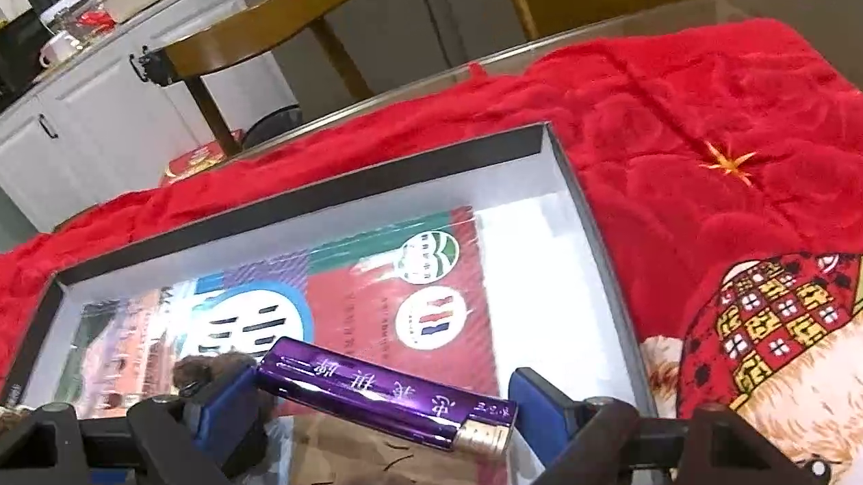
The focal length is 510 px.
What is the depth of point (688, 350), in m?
0.157
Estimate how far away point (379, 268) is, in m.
0.235
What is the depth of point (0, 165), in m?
1.617
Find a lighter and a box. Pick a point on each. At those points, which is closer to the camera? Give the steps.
Lighter: at (389, 398), depth ≈ 13.0 cm
Box: at (587, 219), depth ≈ 17.4 cm
Depths: 13.0 < 17.4
Closer to the camera: lighter
